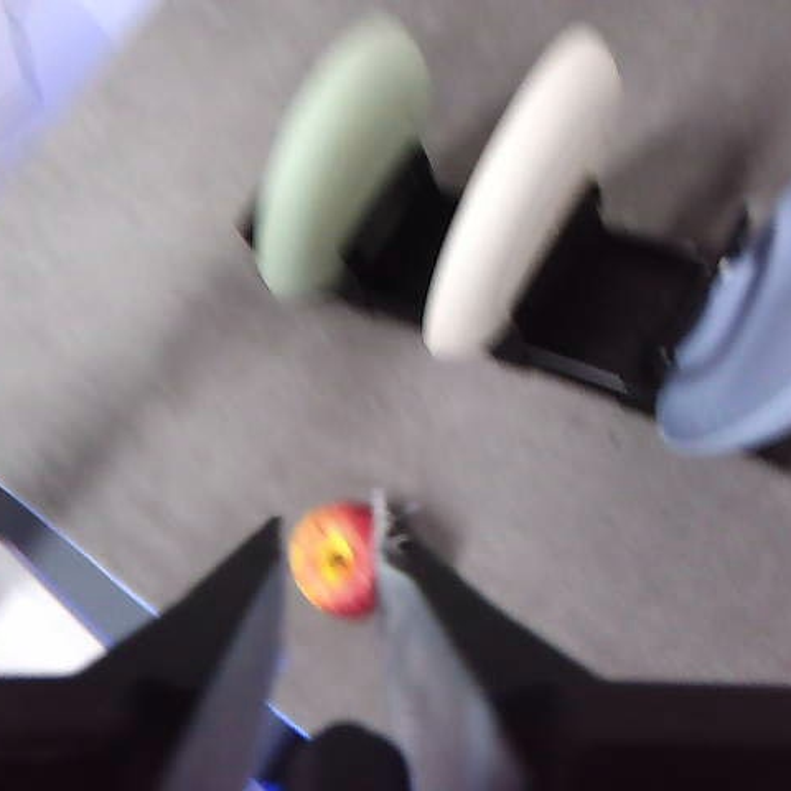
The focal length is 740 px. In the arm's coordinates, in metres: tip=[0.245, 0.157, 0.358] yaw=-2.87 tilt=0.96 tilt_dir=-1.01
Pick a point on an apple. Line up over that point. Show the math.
Apple: at (333, 566)
Going straight down, the gripper lands at: (564, 737)
Error right in the picture: about -0.112 m
Error up in the picture: about 0.089 m
Picture right, in the arm's axes = (cos(yaw), sin(yaw)) = (cos(-2.87), sin(-2.87)) = (-0.963, -0.268)
Picture up, in the arm's axes = (-sin(yaw), cos(yaw)) = (0.268, -0.963)
Move = error right * picture right + error up * picture up = -0.112 * (-0.963, -0.268) + 0.089 * (0.268, -0.963) = (0.132, -0.056) m
Goal = tip + move = (0.245, 0.157) + (0.132, -0.056) = (0.377, 0.101) m
Length of the move = sqrt(0.132^2 + (-0.056)^2) = 0.143 m
Lined up before moving (within 0.02 m)? 0.143 >= 0.02, so no
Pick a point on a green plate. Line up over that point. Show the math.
Green plate: at (338, 159)
Going straight down, the gripper lands at: (564, 737)
Error right in the picture: about -0.077 m
Error up in the picture: about 0.329 m
Picture right, in the arm's axes = (cos(yaw), sin(yaw)) = (cos(-2.87), sin(-2.87)) = (-0.963, -0.268)
Picture up, in the arm's axes = (-sin(yaw), cos(yaw)) = (0.268, -0.963)
Move = error right * picture right + error up * picture up = -0.077 * (-0.963, -0.268) + 0.329 * (0.268, -0.963) = (0.162, -0.296) m
Goal = tip + move = (0.245, 0.157) + (0.162, -0.296) = (0.407, -0.139) m
Length of the move = sqrt(0.162^2 + (-0.296)^2) = 0.337 m
Lined up before moving (within 0.02 m)? 0.337 >= 0.02, so no
